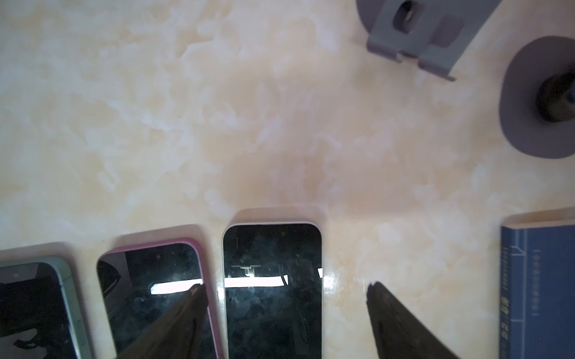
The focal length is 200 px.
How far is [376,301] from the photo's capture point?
0.279 feet

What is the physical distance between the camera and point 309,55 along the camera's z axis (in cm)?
14.2

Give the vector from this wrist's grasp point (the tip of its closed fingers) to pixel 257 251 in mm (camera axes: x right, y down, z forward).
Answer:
(-19, -3, 49)

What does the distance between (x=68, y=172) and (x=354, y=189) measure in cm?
20.5

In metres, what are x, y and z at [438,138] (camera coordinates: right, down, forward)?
(0.115, -0.030, 0.151)

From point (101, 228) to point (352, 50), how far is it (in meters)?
0.217

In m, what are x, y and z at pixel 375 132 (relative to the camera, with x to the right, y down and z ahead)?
(0.067, -0.033, 0.149)

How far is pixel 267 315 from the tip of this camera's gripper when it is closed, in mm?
70

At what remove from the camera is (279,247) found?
14.4 cm

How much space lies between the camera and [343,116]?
14.7 cm

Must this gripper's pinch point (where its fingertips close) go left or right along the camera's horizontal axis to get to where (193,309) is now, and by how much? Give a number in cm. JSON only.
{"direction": "left", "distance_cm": 3.9}

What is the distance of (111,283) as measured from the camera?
13.9 centimetres

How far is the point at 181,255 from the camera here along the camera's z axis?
0.139 metres

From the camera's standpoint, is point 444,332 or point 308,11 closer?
point 308,11

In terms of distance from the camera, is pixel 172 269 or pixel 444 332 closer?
pixel 172 269

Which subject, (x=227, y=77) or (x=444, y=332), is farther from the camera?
(x=444, y=332)

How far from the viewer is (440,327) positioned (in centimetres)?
16.3

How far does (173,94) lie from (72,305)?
15.4 cm

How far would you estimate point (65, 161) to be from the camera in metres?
0.140

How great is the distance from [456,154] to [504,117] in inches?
1.73

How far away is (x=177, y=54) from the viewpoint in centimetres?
13.8

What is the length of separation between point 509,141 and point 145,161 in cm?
27.1

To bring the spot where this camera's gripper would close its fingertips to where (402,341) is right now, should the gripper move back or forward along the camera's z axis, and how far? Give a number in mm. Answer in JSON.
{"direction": "back", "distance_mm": 26}

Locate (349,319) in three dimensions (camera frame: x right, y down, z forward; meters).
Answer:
(0.050, 0.103, 0.159)

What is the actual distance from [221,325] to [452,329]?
186mm
